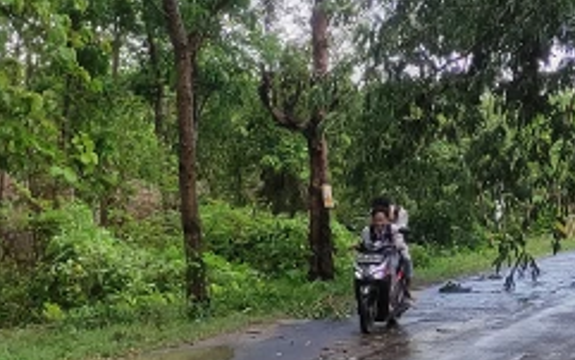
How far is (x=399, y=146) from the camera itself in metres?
15.5

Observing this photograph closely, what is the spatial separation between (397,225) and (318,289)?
14.2 feet

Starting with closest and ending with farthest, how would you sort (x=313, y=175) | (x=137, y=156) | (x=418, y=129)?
(x=418, y=129)
(x=313, y=175)
(x=137, y=156)

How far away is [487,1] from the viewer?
14.3 metres

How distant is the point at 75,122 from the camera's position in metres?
20.6

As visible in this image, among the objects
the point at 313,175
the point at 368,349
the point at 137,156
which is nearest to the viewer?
the point at 368,349

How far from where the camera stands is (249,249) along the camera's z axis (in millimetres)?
23500

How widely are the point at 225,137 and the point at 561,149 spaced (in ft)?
45.4

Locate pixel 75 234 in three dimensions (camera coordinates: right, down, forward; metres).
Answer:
(-3.34, 0.88, 18.61)

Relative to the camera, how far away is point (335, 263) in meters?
22.1

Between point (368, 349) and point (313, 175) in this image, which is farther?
point (313, 175)

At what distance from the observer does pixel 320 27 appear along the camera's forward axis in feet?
61.4

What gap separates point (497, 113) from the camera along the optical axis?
15491 mm

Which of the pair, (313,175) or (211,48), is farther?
(211,48)

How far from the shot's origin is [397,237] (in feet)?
47.0

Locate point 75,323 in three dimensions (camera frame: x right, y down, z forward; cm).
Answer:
(-279, 192, 1551)

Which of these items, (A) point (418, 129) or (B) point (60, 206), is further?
(B) point (60, 206)

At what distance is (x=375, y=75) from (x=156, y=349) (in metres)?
4.85

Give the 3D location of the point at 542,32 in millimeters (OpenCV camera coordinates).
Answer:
(3407, -1992, 14801)

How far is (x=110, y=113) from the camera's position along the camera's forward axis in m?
21.5

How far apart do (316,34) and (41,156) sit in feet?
15.6

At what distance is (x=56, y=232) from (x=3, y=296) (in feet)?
5.93

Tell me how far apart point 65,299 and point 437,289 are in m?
6.26
